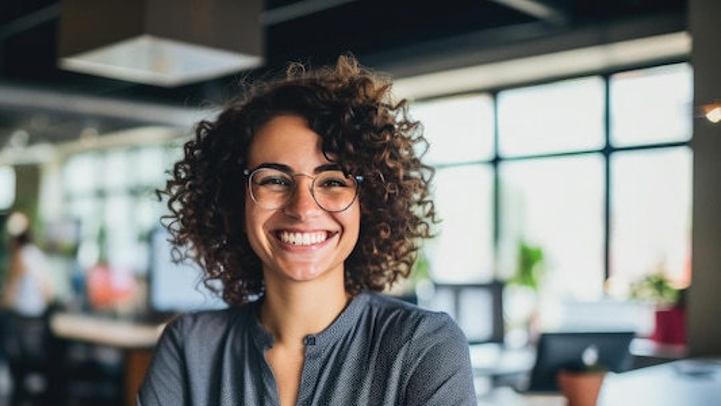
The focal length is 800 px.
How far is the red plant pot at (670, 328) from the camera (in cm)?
627.7
